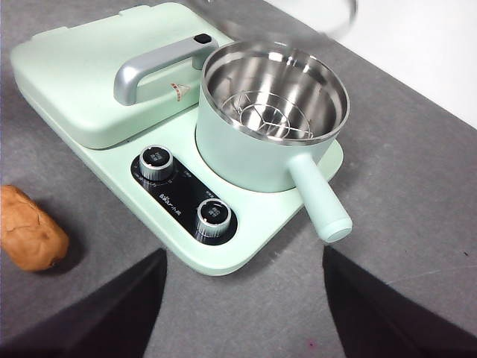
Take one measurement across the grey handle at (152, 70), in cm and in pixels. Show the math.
Real size ≈ 13.0 cm
Opposite edges: (114, 90), (214, 39)
Size in the image = √((214 − 114)² + (90 − 39)²) = 112 px
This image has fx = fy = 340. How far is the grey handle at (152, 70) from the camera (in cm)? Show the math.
Depth = focal length × real size / size in the image = 340 × 13.0 / 112 = 39.5 cm
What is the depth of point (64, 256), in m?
0.342
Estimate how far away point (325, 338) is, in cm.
34.9
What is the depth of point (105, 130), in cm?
34.3
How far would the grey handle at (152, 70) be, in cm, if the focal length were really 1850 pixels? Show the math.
Depth = focal length × real size / size in the image = 1850 × 13.0 / 112 = 214.7 cm
